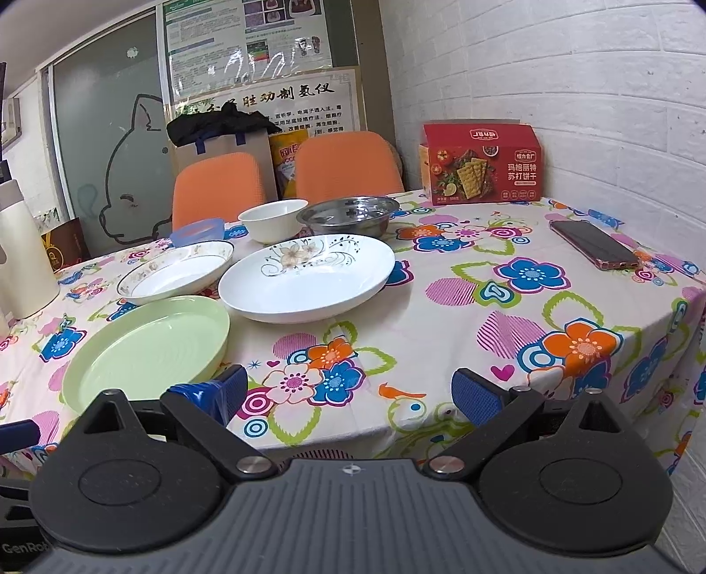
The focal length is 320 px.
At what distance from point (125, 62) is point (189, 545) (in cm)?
195.8

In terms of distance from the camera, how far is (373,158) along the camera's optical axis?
1.094 metres

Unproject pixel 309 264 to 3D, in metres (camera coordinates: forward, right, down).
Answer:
(0.388, -0.051, -0.029)

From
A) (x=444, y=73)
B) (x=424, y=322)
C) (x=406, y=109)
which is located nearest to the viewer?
(x=424, y=322)

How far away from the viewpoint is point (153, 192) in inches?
56.63

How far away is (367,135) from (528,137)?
2.253ft

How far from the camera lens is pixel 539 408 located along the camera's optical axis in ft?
0.254

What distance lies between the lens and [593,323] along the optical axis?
0.744 feet

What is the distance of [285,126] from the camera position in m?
1.392

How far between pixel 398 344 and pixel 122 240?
1854 millimetres

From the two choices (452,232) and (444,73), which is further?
(444,73)

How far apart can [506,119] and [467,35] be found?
0.320 m

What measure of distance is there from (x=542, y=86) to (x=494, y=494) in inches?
27.34

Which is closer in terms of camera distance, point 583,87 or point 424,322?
point 424,322

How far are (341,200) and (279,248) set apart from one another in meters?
0.153

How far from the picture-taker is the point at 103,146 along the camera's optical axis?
4.128 feet

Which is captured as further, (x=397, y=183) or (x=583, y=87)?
(x=397, y=183)

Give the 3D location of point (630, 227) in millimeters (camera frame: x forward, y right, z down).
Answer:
(371, 431, -95)

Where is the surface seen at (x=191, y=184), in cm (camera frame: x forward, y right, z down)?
(101.4, -56.5, -36.5)

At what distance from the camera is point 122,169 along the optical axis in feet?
4.404

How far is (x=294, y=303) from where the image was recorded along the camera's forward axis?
323mm

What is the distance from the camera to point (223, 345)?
241mm

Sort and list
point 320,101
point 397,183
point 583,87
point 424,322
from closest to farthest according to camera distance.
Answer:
point 424,322 → point 583,87 → point 397,183 → point 320,101
